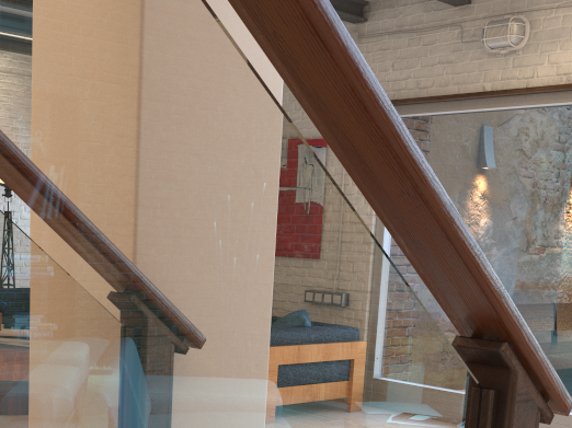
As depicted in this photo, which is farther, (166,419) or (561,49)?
(561,49)

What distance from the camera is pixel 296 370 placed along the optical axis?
1.14 metres

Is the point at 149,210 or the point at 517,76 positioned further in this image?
the point at 517,76

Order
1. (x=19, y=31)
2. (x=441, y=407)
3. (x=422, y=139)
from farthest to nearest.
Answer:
(x=422, y=139), (x=441, y=407), (x=19, y=31)

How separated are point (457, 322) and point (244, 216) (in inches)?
20.3

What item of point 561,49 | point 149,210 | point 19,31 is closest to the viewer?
point 19,31

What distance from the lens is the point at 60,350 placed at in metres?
0.90

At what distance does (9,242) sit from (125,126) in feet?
0.56

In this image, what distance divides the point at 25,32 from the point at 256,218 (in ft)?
1.09

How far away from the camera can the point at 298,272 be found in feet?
3.73

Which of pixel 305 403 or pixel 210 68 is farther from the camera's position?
pixel 305 403

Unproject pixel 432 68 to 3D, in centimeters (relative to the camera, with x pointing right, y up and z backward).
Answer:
(102, 99, -722)

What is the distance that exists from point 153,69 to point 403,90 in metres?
6.51

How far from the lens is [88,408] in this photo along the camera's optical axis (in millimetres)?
921

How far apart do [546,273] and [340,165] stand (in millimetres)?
1924

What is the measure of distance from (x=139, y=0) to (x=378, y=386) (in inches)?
22.7

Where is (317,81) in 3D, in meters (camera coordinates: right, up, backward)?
(0.03, 0.15, -1.16)

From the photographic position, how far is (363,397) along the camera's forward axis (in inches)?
48.4

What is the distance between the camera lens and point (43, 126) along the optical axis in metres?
0.89

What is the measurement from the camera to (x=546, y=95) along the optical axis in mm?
6621

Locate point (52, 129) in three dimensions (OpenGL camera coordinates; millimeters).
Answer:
(-215, 76, -894)

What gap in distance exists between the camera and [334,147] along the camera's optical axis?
1250 mm

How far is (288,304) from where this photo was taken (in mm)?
1125
